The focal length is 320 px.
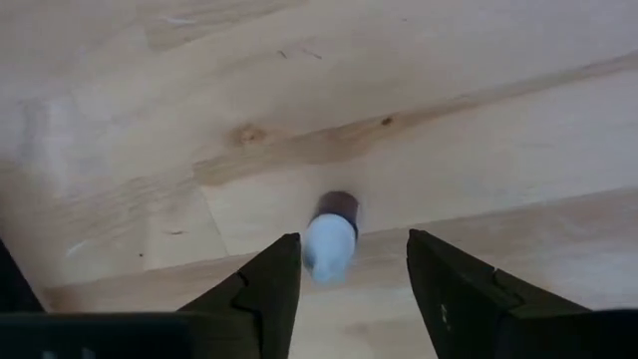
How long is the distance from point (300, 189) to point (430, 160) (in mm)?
55

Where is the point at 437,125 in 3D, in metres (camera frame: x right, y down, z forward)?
(0.044, -0.022, 0.122)

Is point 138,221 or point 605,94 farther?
point 138,221

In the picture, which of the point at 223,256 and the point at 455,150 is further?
the point at 223,256

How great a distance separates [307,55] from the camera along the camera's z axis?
0.122 metres

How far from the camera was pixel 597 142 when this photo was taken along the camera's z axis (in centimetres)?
11.4

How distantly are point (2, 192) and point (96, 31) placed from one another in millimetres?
111

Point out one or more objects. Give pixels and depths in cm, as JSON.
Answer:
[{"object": "tiny vial", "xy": [332, 237], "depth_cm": 10.1}]

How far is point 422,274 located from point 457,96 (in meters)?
0.067

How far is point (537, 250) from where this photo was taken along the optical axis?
131 mm

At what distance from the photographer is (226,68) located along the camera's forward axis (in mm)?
129

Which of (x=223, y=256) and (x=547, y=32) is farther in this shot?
(x=223, y=256)

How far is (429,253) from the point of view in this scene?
8.7cm

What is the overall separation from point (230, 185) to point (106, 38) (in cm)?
8.0

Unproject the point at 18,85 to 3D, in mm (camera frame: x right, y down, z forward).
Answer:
(-141, -45, 149)

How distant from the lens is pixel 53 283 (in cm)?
18.9

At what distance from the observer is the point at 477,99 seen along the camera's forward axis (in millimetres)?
117

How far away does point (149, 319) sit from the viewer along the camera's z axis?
0.035 metres
